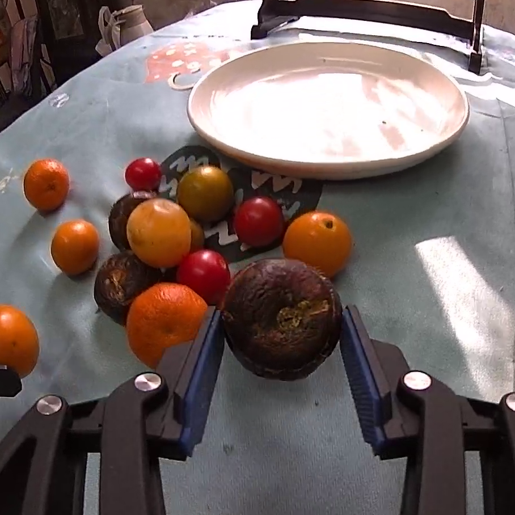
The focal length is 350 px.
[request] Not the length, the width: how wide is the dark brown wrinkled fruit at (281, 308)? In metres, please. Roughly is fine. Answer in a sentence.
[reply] Measured across, the dark brown wrinkled fruit at (281, 308) comes to 0.04 m.
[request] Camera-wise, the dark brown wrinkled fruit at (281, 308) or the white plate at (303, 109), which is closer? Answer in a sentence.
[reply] Between the dark brown wrinkled fruit at (281, 308) and the white plate at (303, 109), the one more in the foreground is the dark brown wrinkled fruit.
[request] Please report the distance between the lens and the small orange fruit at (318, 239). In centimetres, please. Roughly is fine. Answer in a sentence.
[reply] The small orange fruit at (318, 239) appears at a camera distance of 18 cm.
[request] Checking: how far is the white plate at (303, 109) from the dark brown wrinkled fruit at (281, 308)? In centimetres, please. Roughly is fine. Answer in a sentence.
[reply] Going straight from the white plate at (303, 109) to the dark brown wrinkled fruit at (281, 308) covers 25 cm.
